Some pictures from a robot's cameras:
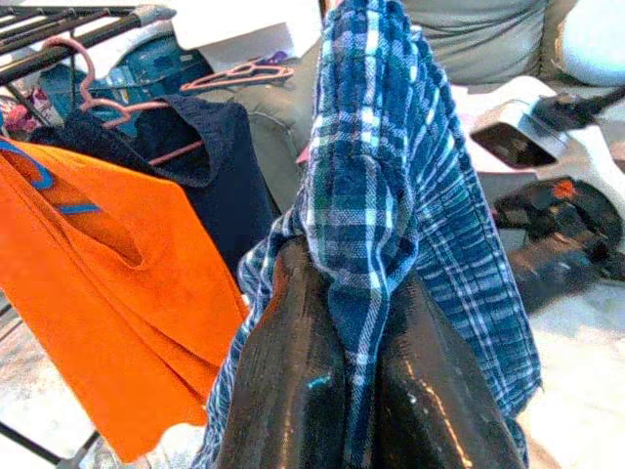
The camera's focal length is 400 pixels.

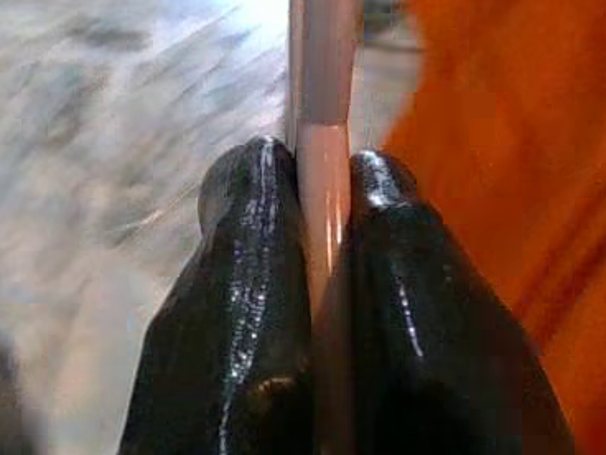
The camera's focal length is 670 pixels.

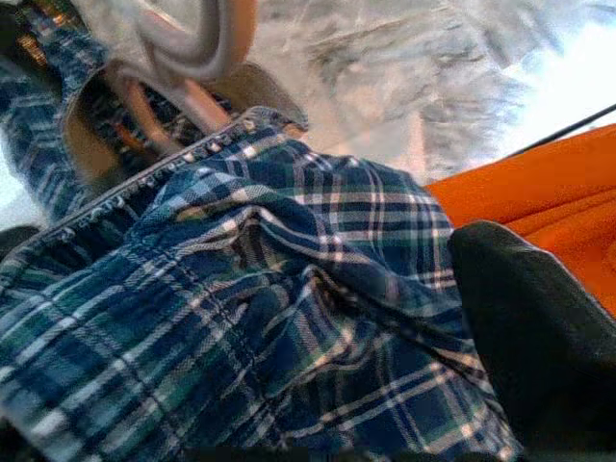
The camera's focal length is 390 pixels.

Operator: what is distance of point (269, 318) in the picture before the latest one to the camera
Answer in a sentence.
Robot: Relative to the camera, point (269, 318) in the picture before the latest one sits at a depth of 6.2 centimetres.
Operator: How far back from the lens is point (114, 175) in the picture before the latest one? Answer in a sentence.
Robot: Looking through the camera, point (114, 175) in the picture before the latest one is about 108.2 centimetres away.
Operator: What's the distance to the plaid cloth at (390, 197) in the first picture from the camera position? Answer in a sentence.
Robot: The scene depth at the plaid cloth at (390, 197) in the first picture is 6.7 centimetres.
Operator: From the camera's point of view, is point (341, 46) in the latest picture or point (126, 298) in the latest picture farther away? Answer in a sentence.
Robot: From the camera's viewpoint, the farther of point (126, 298) in the latest picture and point (341, 46) in the latest picture is point (341, 46) in the latest picture.
